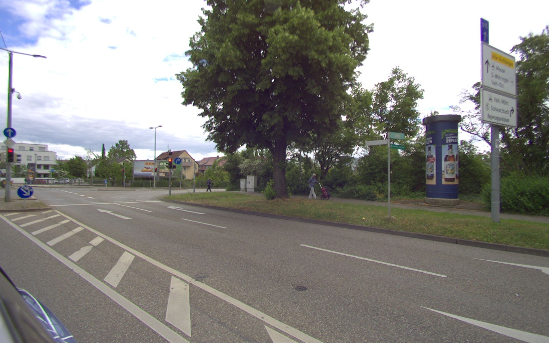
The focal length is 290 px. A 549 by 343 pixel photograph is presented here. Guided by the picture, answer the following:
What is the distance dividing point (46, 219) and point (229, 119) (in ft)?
30.7

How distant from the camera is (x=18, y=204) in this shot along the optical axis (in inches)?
489

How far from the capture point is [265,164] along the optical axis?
82.7 feet

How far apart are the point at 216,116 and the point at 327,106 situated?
19.4 feet

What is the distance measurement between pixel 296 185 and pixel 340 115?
843 cm

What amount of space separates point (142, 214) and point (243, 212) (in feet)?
12.8

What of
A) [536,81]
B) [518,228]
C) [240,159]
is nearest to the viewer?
[518,228]

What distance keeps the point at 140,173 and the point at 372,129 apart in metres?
40.4

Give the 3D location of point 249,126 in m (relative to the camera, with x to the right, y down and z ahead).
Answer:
(-1.07, -2.24, 14.94)

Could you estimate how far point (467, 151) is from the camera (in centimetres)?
1610

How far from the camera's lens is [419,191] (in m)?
16.1

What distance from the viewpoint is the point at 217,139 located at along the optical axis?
14.4 meters

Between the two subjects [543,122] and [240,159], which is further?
[240,159]

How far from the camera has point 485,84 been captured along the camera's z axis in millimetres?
7549

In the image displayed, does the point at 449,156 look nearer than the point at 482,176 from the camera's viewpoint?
Yes

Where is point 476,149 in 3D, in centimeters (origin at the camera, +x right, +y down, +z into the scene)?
(1166, -117, 1616)

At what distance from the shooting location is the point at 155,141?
38587 millimetres

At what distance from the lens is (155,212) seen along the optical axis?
11.6 metres

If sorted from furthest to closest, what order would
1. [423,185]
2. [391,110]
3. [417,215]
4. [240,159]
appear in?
[240,159], [391,110], [423,185], [417,215]

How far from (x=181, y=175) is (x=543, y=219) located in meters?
45.9

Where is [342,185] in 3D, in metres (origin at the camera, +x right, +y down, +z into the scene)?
(4.76, 0.99, 18.83)

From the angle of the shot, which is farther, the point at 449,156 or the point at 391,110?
the point at 391,110

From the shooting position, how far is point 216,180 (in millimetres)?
48045
